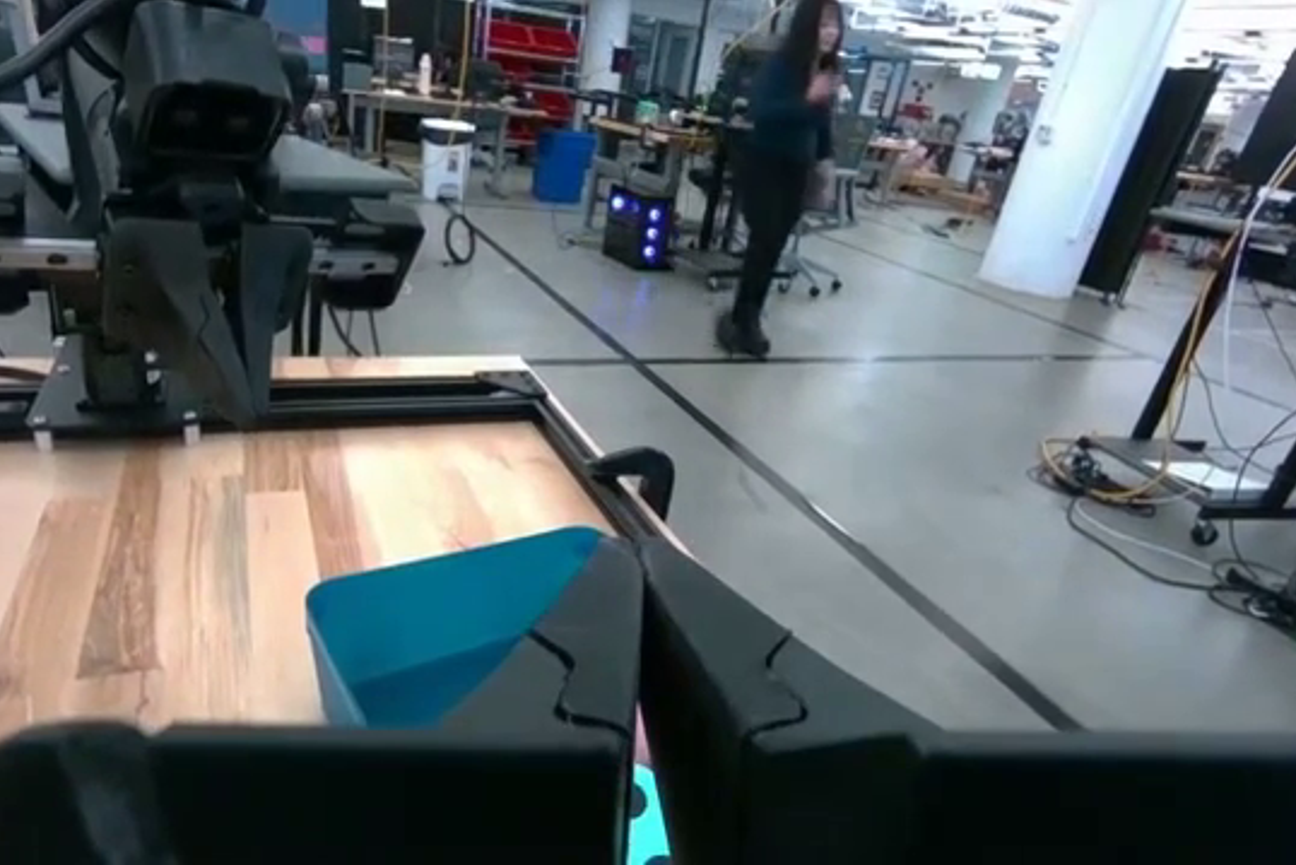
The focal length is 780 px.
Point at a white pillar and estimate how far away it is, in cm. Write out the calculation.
Position in the image: (1106, 71)
Edge pixels: (1037, 123), (1128, 155)
Size in the image = √((1128 - 1037)² + (155 - 123)²) = 96 px
True size ≈ 56.8 cm
Distance from the camera = focal length × true size / size in the image = 780 × 56.8 / 96 = 461.5 cm
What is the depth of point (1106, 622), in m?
2.093
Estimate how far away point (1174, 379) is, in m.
2.804
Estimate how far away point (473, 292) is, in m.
4.006
